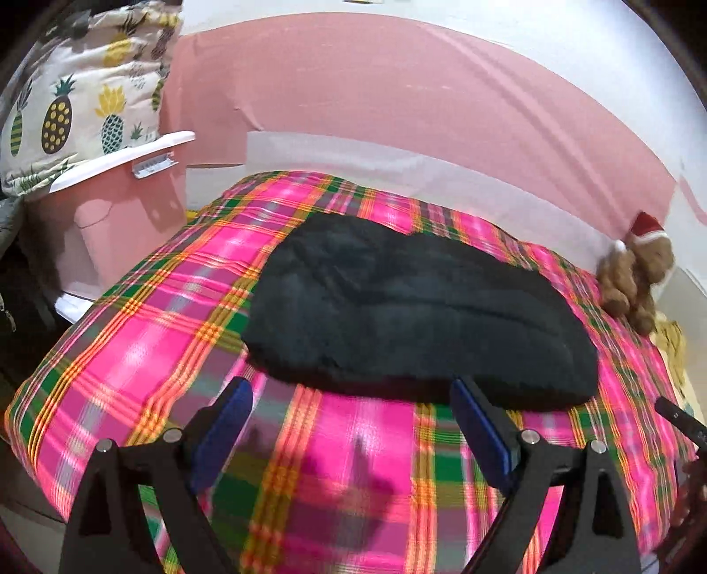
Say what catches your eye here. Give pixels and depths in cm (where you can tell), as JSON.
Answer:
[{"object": "pink plaid bedspread", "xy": [154, 343], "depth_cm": 26.3}, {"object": "pineapple-print cloth", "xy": [74, 97]}, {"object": "pink cabinet", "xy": [115, 224]}, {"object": "pink wall", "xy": [398, 101], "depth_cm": 63.2}, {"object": "black quilted garment", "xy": [412, 313], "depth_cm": 26.0}, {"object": "brown teddy bear", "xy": [636, 278]}]

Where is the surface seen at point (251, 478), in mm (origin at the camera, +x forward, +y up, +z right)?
(186, -149, -82)

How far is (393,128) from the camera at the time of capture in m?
0.689

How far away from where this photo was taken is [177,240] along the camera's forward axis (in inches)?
18.21

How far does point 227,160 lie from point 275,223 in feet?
1.815

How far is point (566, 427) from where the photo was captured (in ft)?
0.919

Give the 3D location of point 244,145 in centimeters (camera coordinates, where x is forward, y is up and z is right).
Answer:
(78.9, 55.7, -36.5)

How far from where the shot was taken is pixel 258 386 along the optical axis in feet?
0.862

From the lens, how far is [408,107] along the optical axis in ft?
2.096

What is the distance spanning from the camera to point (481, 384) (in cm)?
25.0

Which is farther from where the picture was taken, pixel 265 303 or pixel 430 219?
pixel 430 219

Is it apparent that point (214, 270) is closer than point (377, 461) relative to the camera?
No

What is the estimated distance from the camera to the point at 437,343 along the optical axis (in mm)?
250

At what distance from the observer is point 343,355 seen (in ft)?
0.800

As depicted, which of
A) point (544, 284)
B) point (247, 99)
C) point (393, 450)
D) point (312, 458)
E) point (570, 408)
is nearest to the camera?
point (312, 458)

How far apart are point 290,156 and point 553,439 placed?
98.5cm

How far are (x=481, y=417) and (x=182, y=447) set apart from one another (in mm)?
100

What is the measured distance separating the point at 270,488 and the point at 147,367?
0.188 meters
